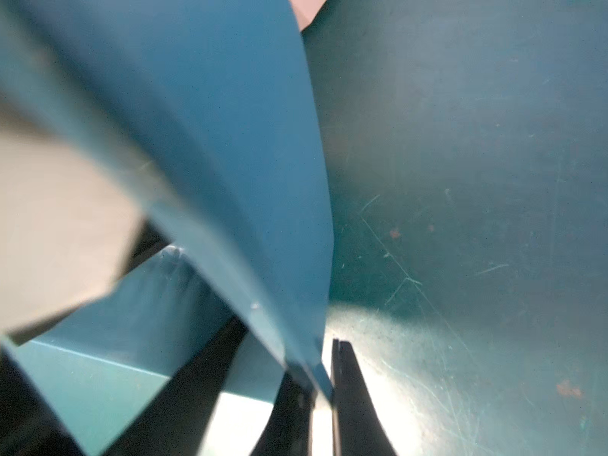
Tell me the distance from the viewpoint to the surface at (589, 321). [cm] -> 10.9 cm
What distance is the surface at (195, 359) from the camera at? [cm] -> 7.1 cm
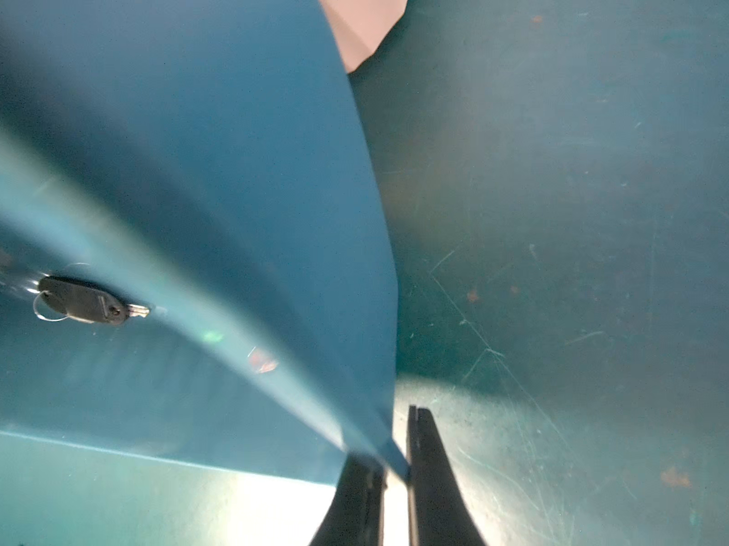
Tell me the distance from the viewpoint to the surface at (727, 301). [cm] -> 11.1 cm
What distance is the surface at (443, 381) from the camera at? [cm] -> 13.4 cm
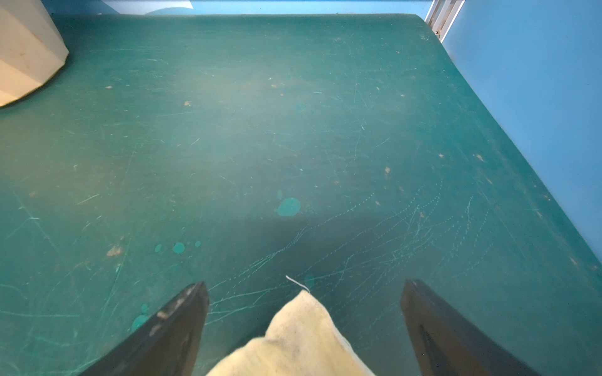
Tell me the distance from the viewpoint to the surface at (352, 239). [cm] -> 17.0 cm
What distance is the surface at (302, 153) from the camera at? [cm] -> 21.1 cm
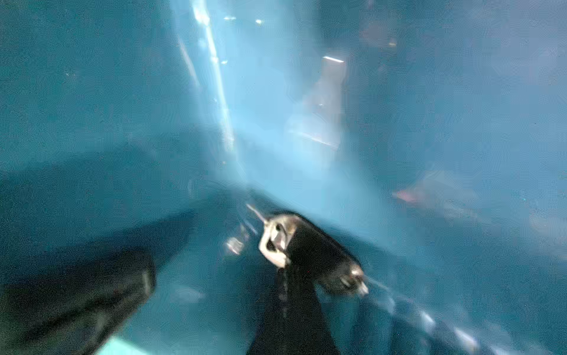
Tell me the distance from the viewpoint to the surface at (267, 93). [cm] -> 6.5 cm
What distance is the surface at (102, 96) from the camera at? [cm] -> 5.3 cm
